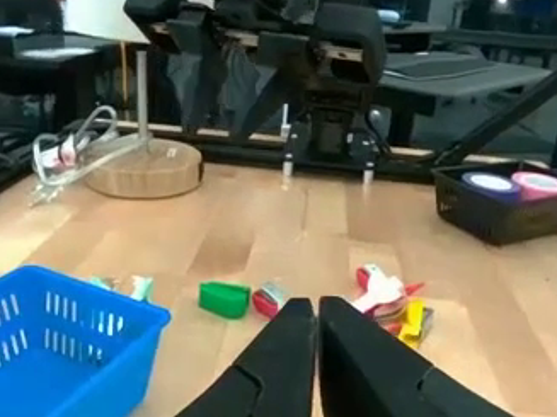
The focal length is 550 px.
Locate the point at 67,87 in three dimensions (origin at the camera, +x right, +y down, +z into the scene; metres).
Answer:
(-0.851, -0.486, 2.201)

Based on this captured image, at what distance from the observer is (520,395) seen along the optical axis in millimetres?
367

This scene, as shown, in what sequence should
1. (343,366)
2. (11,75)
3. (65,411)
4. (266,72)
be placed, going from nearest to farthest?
(343,366) < (65,411) < (266,72) < (11,75)

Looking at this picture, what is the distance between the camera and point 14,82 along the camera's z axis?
226.7 centimetres

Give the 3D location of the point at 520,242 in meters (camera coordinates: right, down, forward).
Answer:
(0.264, 0.038, 0.608)

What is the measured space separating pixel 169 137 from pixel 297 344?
30.00 inches

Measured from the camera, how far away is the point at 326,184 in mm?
731

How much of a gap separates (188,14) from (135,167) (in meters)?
0.273

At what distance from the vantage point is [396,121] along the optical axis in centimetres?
123.0

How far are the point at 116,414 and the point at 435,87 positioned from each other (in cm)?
107.5

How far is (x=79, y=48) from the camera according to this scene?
7.143 feet

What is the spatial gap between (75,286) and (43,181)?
302 mm

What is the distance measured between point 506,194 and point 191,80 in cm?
37.8

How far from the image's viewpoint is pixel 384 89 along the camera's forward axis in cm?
122.0

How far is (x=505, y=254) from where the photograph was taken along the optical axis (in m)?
0.577

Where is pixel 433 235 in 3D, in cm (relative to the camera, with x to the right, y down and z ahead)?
(16.8, 3.0, 60.4)

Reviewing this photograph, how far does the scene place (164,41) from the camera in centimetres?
42.8

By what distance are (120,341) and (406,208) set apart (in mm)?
434

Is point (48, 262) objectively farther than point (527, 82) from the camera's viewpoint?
No

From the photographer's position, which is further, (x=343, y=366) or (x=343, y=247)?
(x=343, y=247)

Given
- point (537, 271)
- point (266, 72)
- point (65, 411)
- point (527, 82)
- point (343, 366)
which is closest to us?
point (343, 366)

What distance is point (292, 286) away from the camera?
1.559ft

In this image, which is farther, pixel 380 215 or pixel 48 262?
pixel 380 215
